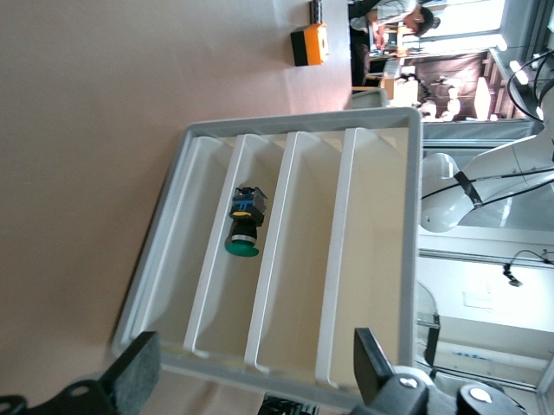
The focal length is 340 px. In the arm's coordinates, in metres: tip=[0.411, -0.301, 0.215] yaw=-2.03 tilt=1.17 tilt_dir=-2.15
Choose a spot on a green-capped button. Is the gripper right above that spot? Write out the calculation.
Green-capped button: at (243, 223)
Spot straight below the gripper: left of the picture
Offset right in the picture ≈ 0.197 m
Offset up in the picture ≈ 0.004 m
Picture right, in the arm's axes = (cos(yaw), sin(yaw)) = (cos(-2.03), sin(-2.03)) = (-0.443, -0.896)
Picture up, in the arm's axes = (-sin(yaw), cos(yaw)) = (0.896, -0.443)
Move = offset right · picture right + offset up · picture up = 0.197 · (-0.443, -0.896) + 0.004 · (0.896, -0.443) = (-0.084, -0.178) m
New position = tip + move = (0.411, -0.301) + (-0.084, -0.178) = (0.327, -0.479) m
Distance to move = √((-0.084)² + (-0.178)²) = 0.197 m
Lined up (within 0.02 m)? 0.197 ≥ 0.02, so no
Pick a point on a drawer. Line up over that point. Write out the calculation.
Drawer: at (260, 295)
Spot straight below the gripper: left of the picture
Offset right in the picture ≈ 0.130 m
Offset up in the picture ≈ -0.047 m
Picture right, in the arm's axes = (cos(yaw), sin(yaw)) = (cos(-2.03), sin(-2.03)) = (-0.443, -0.896)
Picture up, in the arm's axes = (-sin(yaw), cos(yaw)) = (0.896, -0.443)
Move = offset right · picture right + offset up · picture up = 0.130 · (-0.443, -0.896) + (-0.047) · (0.896, -0.443) = (-0.100, -0.096) m
New position = tip + move = (0.411, -0.301) + (-0.100, -0.096) = (0.311, -0.397) m
Distance to move = √((-0.100)² + (-0.096)²) = 0.139 m
Lined up before the move (within 0.02 m)? 0.139 ≥ 0.02, so no
